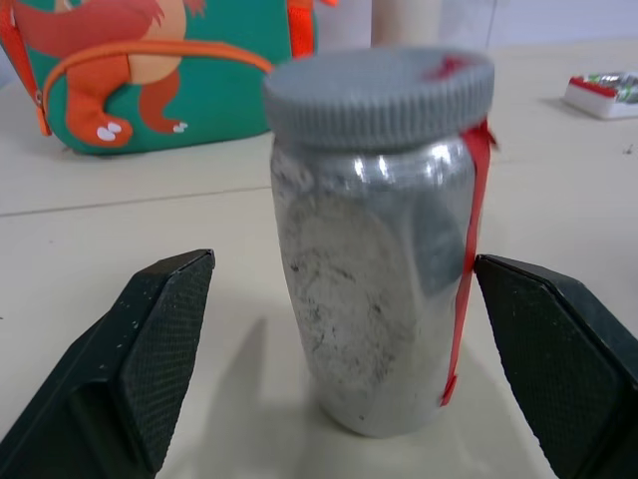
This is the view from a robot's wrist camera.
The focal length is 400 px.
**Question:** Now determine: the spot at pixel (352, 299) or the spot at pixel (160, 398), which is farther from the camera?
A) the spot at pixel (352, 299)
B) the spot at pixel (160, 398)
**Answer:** A)

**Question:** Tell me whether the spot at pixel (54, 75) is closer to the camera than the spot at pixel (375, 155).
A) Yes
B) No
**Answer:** B)

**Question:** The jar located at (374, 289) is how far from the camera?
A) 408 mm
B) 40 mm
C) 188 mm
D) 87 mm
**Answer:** D)

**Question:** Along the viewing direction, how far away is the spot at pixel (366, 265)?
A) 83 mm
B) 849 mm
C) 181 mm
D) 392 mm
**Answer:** A)

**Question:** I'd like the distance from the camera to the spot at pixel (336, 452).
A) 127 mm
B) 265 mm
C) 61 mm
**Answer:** A)

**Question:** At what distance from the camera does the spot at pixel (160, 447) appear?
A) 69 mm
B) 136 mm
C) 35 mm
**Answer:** A)

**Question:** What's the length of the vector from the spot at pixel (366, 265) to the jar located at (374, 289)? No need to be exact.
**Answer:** 7 mm

